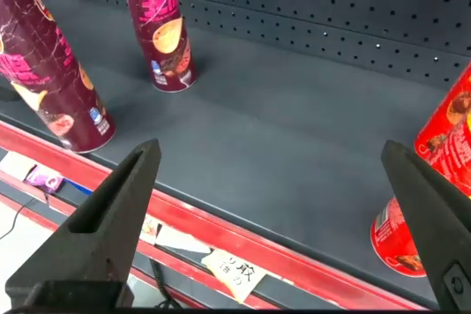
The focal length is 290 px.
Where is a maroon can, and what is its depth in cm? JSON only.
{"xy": [14, 32], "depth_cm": 20.8}
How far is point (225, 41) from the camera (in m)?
0.459
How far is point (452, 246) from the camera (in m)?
0.080
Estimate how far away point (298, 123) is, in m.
0.354
